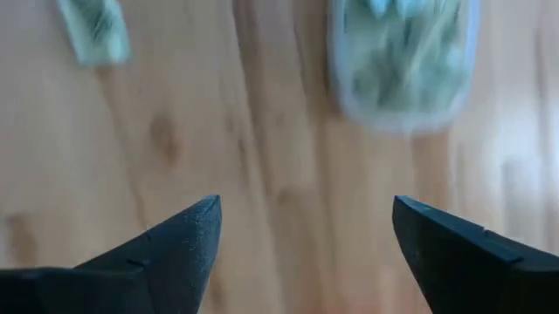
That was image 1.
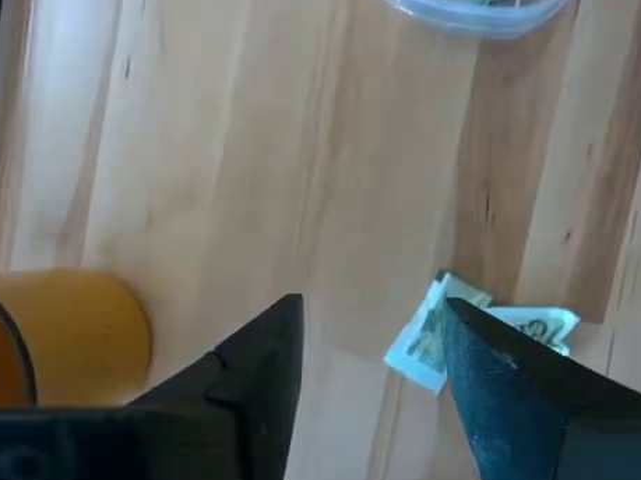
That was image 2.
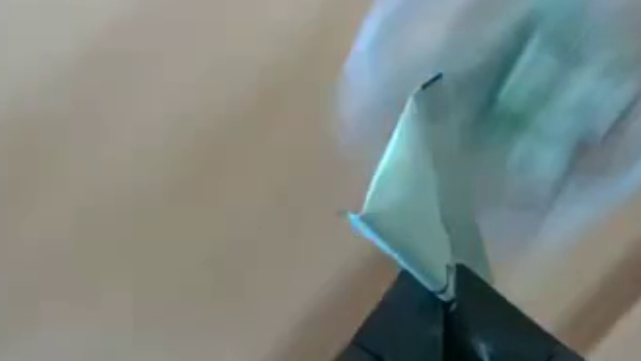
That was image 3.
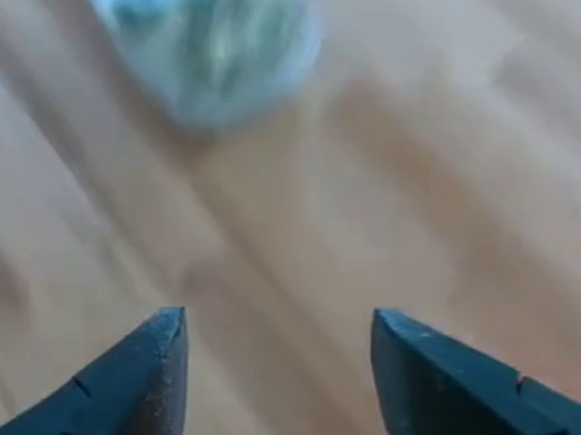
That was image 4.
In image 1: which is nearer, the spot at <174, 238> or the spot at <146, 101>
the spot at <174, 238>
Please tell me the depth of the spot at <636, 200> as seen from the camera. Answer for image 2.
approx. 0.217 m
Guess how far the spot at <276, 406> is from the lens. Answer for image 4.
approx. 0.257 m
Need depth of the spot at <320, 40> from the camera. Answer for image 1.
approx. 0.222 m
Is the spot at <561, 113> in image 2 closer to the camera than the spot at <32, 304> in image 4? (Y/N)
Y
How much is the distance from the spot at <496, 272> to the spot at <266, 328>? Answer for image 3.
approx. 0.091 m
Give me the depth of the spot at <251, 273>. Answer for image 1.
approx. 0.230 m
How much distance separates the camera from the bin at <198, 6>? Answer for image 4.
approx. 0.299 m
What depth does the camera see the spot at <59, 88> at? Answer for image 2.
approx. 0.313 m
